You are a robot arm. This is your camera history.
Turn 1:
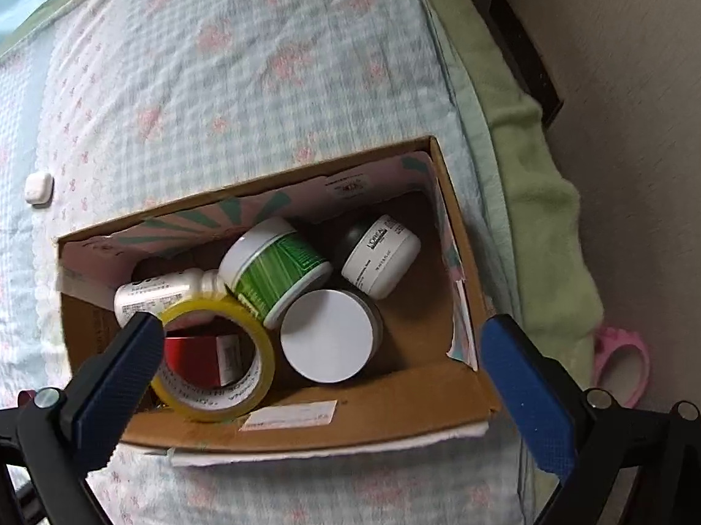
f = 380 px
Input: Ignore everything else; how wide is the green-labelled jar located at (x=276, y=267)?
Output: Close to 6.3 cm.
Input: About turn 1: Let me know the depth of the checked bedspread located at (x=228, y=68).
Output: Around 36.7 cm.
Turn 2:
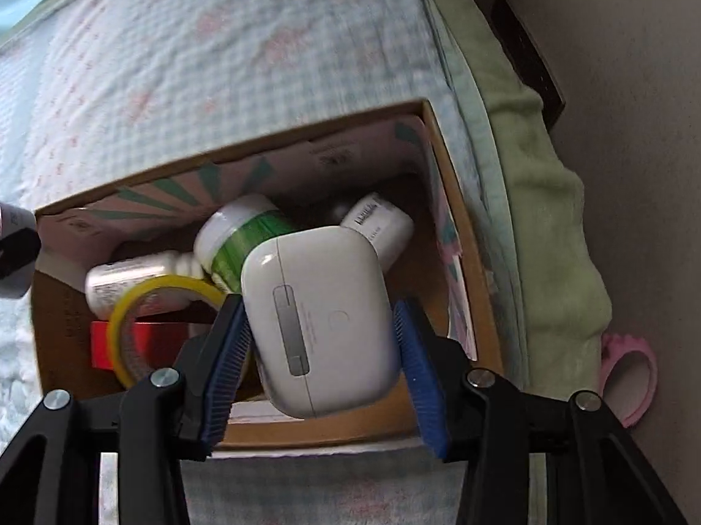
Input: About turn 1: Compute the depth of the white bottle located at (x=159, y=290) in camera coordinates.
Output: 28.2 cm or so.
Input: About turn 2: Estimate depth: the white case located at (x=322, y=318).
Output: That's 10.0 cm.
